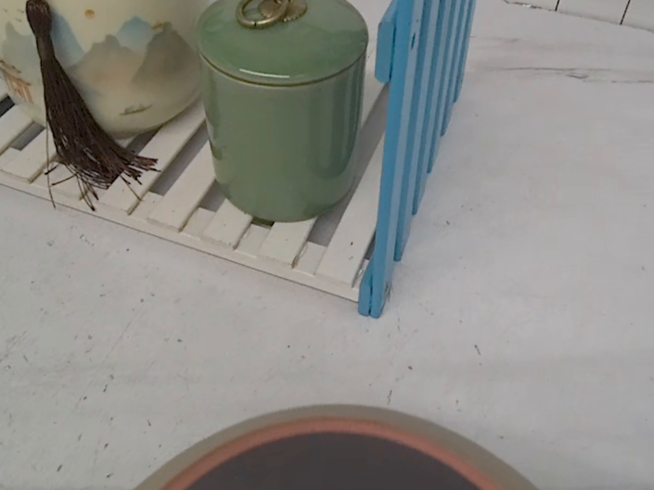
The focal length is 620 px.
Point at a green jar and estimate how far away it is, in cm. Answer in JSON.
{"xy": [283, 38], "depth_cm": 27.6}
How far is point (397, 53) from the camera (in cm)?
22.0
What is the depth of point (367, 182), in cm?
35.8
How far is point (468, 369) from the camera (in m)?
0.294
